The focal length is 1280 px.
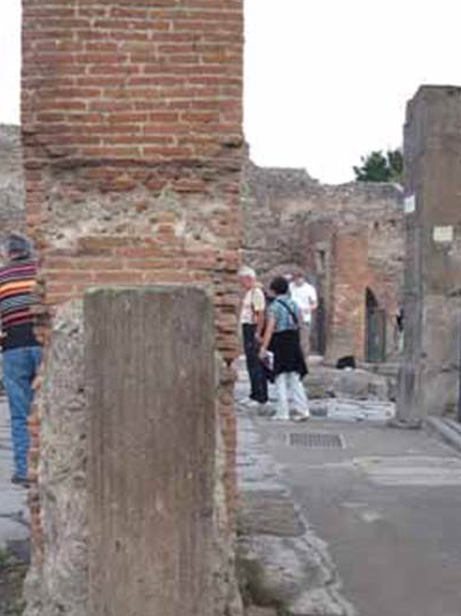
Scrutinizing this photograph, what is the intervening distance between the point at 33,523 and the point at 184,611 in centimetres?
122

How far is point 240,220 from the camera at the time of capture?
5.11 m

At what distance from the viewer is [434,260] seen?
12.1 meters

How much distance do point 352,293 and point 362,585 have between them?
2273 cm

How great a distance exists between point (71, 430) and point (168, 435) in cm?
79

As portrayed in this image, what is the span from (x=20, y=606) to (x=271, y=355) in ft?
25.8

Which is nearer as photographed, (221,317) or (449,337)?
(221,317)

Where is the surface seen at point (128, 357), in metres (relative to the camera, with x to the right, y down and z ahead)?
(-0.33, 0.16, 4.16)

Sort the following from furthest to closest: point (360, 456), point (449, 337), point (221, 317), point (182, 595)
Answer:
point (449, 337)
point (360, 456)
point (221, 317)
point (182, 595)

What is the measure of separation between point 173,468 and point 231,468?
3.32 feet

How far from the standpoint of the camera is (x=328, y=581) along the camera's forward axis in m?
5.88

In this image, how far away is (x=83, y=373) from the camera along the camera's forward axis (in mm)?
4726

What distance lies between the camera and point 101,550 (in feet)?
13.6

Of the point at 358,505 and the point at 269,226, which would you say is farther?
the point at 269,226

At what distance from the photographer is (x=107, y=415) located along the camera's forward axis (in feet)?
13.7

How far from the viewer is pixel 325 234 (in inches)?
1203

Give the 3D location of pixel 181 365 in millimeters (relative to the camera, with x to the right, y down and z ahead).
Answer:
(-158, 186, 4151)

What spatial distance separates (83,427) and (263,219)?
2870 centimetres

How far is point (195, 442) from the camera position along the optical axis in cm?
413

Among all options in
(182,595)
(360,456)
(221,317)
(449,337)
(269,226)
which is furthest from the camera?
(269,226)

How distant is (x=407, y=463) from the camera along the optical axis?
9515mm

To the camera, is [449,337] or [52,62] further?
[449,337]

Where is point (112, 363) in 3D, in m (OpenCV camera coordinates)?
(-0.39, 0.18, 4.18)
